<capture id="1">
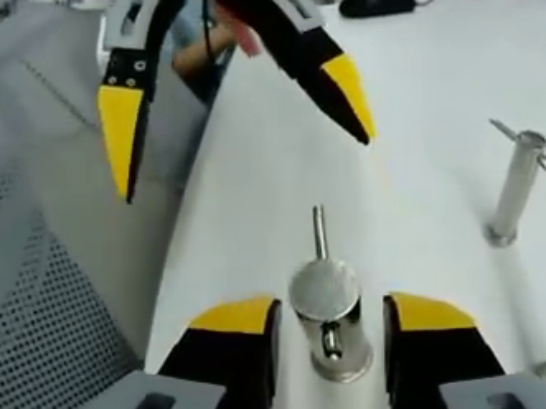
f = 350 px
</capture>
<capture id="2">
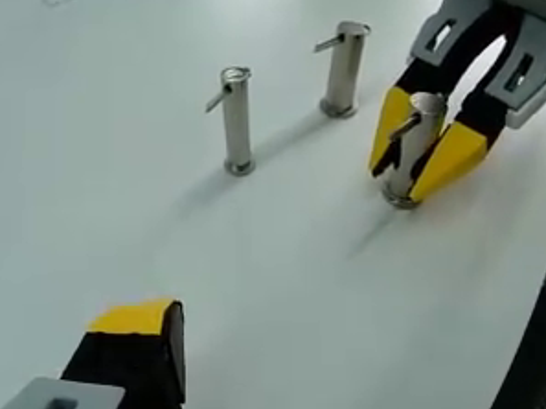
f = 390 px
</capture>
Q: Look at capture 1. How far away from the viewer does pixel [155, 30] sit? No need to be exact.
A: 16 centimetres
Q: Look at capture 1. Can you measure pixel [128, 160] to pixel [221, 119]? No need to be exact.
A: 16 centimetres
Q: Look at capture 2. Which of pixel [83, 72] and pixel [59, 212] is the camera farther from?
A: Pixel [83, 72]
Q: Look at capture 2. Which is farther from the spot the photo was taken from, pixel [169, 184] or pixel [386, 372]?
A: Pixel [169, 184]
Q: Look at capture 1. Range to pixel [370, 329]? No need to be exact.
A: 14 centimetres
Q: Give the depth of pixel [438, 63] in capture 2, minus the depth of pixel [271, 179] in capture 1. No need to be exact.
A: -4 centimetres
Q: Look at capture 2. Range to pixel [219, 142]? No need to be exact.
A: 25 centimetres
